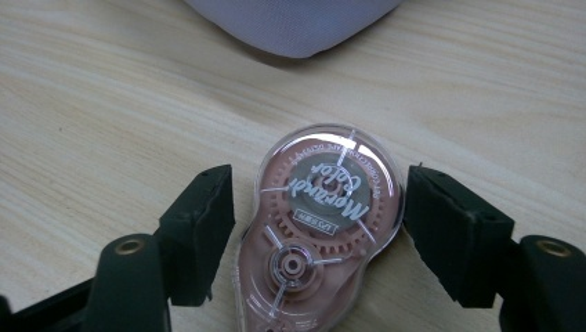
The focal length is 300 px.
Q1. How distant is the tape roller at column 319, row 222 from point column 49, row 94?
A: 0.143 m B: 0.074 m C: 0.275 m
A1. A: 0.143 m

Q2. Hey, which is nearer the camera, the tape roller at column 319, row 222 or point column 49, row 94?
A: point column 49, row 94 B: the tape roller at column 319, row 222
A2. B: the tape roller at column 319, row 222

Q3. Between point column 348, row 145 and point column 357, row 20, which is further from where the shot was taken?
A: point column 348, row 145 B: point column 357, row 20
A3. B: point column 357, row 20

